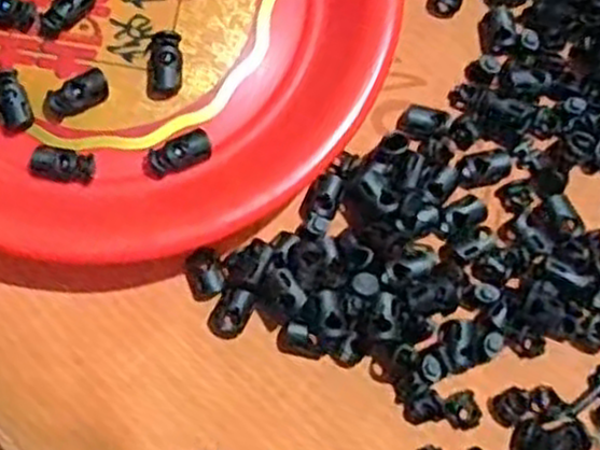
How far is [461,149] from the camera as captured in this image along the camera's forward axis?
15.26 inches

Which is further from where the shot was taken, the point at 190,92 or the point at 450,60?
the point at 450,60

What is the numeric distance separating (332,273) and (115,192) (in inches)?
3.88

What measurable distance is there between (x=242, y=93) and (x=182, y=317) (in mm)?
102

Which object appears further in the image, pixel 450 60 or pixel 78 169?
pixel 450 60

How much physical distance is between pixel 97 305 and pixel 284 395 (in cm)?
8.8

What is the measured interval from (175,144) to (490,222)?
144 millimetres

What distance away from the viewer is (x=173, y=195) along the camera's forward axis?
34.5cm

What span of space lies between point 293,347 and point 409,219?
0.247ft

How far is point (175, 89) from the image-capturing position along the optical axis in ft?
1.166

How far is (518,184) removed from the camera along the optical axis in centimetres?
38.6

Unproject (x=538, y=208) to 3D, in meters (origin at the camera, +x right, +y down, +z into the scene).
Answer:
(0.102, -0.009, 0.383)

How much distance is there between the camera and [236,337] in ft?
1.164

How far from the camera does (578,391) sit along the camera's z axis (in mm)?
374

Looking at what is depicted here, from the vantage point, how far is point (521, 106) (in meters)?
0.380

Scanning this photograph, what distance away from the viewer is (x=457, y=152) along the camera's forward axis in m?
0.386

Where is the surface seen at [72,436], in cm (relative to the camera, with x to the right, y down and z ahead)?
(-9.6, 8.7, 33.9)

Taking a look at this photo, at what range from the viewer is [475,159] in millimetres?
381

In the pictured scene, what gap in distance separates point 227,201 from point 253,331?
0.057m

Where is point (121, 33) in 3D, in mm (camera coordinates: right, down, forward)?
(-82, -88, 357)
